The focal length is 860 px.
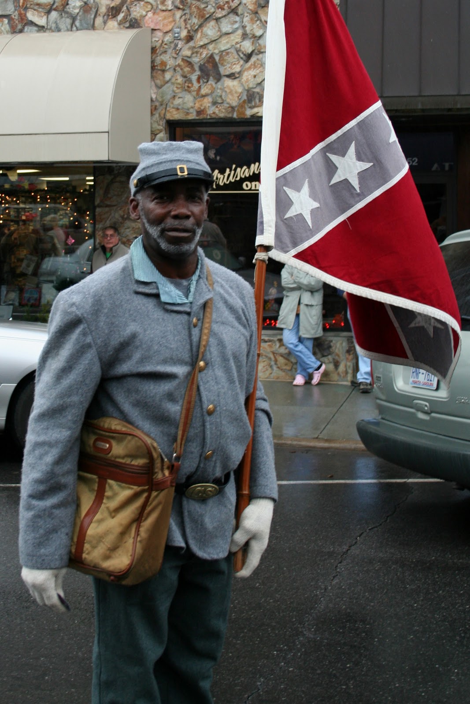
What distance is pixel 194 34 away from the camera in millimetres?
11289

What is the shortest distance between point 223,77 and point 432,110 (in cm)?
275

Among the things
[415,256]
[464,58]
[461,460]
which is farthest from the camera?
[464,58]

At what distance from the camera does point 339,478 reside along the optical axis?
6.88m

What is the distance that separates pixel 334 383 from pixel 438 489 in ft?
15.7

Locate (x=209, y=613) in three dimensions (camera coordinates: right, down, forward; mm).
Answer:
(-72, 749, 2451)

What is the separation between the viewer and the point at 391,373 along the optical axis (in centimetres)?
572

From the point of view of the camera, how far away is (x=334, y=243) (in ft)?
9.94

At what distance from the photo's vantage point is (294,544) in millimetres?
5195

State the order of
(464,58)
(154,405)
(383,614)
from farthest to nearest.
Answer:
1. (464,58)
2. (383,614)
3. (154,405)

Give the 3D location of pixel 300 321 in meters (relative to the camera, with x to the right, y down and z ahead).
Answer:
(0.83, -0.39, 10.92)

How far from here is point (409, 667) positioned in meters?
3.64

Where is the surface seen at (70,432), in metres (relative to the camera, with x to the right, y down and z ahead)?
(-0.42, 0.21, 2.20)

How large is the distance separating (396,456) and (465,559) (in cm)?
88

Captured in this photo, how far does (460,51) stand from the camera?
10383mm

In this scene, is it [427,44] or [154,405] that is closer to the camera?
[154,405]

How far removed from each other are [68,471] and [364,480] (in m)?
4.89

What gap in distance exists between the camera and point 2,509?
5.93 m

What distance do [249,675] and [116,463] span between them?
179 centimetres

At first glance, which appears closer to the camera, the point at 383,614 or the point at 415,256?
the point at 415,256

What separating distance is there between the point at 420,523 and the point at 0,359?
3.82m

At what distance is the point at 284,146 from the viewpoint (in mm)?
2949
